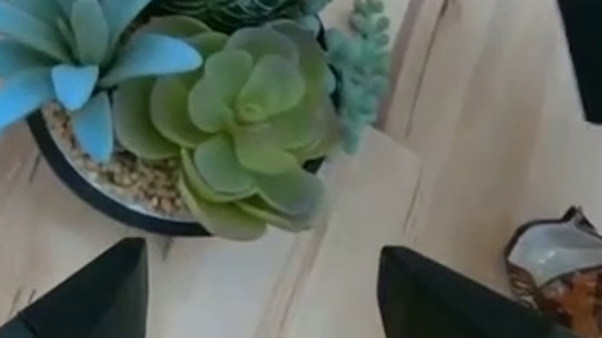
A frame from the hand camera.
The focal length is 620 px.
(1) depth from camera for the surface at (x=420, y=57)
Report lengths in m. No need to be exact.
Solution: roughly 0.30m
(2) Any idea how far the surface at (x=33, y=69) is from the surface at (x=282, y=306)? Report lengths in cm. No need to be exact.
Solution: roughly 15cm
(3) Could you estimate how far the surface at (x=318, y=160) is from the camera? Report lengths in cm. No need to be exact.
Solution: roughly 19cm
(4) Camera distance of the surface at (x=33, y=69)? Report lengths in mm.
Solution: roughly 136mm
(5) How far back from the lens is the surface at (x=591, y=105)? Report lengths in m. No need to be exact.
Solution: roughly 0.19m
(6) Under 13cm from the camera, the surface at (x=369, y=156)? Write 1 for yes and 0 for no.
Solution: 0
